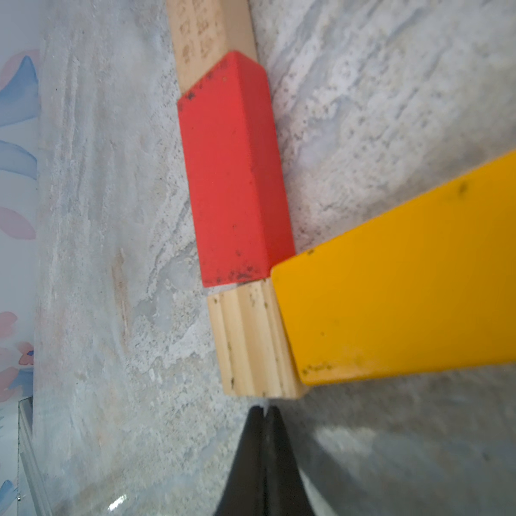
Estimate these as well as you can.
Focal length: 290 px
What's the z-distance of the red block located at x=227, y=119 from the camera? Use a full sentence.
The range from the camera to the red block located at x=227, y=119 is 8.3 centimetres.
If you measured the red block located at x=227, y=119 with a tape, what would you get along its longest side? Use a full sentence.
The estimated length of the red block located at x=227, y=119 is 6.0 centimetres.
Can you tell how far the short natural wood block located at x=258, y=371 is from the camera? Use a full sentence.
Along the camera's viewing axis, the short natural wood block located at x=258, y=371 is 8.1 centimetres out.
